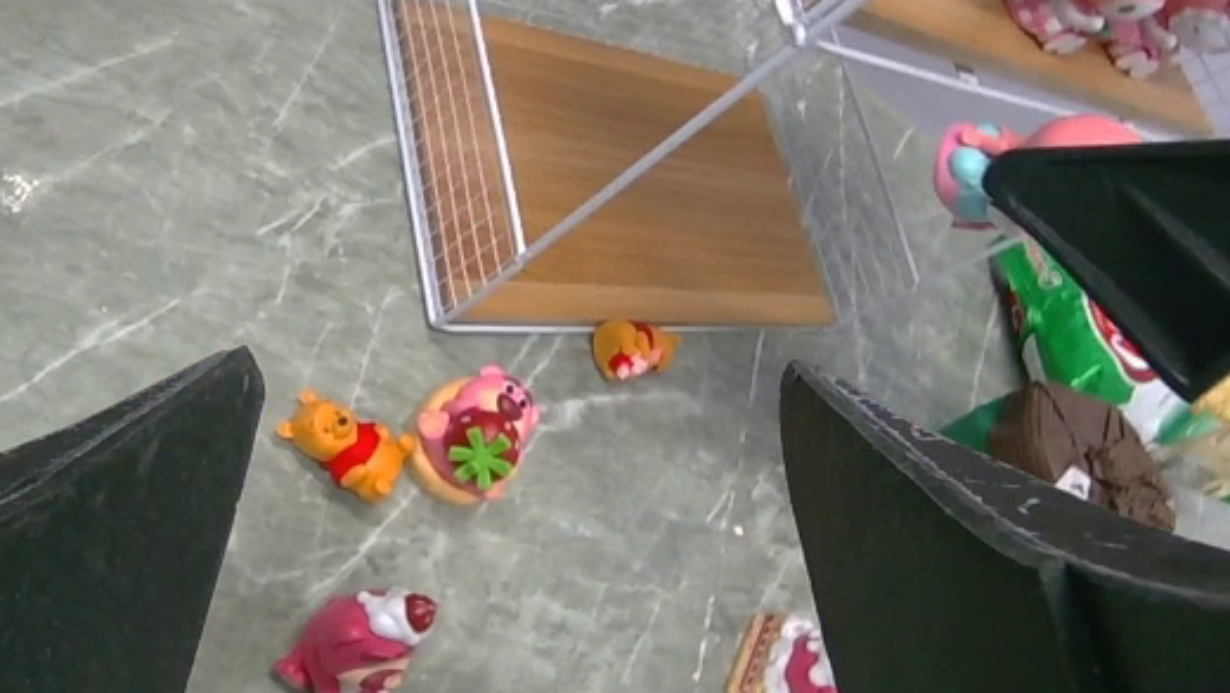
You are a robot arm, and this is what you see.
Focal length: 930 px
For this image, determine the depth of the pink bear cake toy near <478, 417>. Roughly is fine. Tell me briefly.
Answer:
The distance between the lens and the pink bear cake toy near <478, 417> is 39 cm.
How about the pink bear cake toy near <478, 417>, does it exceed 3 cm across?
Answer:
Yes
